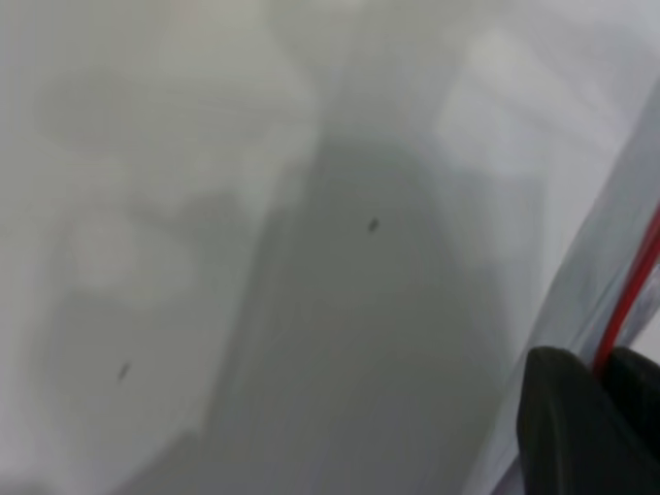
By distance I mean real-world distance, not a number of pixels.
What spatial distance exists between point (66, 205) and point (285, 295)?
9.4 cm

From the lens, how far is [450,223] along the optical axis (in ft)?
1.14

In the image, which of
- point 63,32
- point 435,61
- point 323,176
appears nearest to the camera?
point 63,32

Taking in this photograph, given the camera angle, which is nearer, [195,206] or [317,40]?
[195,206]

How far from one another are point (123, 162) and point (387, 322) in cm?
13.8

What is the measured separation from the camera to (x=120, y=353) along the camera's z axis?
233 mm

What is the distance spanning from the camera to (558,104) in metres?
0.44

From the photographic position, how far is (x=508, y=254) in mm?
366

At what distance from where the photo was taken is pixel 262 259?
27.6cm

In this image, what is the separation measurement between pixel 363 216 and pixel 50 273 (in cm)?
14.6

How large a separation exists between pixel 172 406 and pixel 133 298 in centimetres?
4.4

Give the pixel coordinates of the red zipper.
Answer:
(631, 290)

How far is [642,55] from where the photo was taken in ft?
1.71

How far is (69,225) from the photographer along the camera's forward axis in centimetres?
23.9

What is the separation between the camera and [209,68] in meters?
0.29

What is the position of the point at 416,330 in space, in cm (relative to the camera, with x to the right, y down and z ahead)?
(3.9, 3.7, 31.0)

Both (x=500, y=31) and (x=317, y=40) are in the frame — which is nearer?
(x=317, y=40)

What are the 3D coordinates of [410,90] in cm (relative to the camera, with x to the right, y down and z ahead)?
(4.2, -9.5, 36.4)
